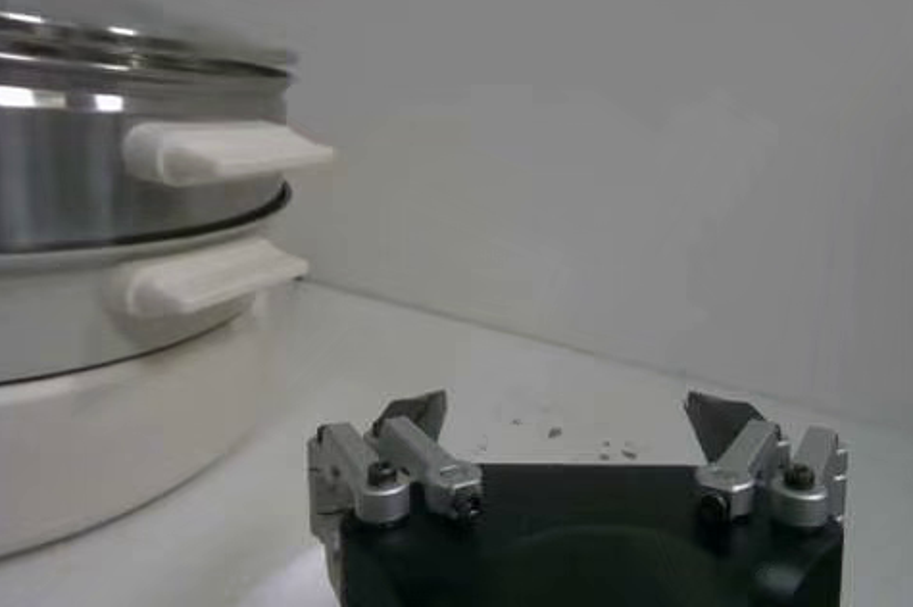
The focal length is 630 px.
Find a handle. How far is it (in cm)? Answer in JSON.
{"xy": [175, 154], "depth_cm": 25.2}
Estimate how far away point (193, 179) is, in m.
0.256
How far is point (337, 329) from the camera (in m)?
0.565
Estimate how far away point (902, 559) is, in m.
0.382
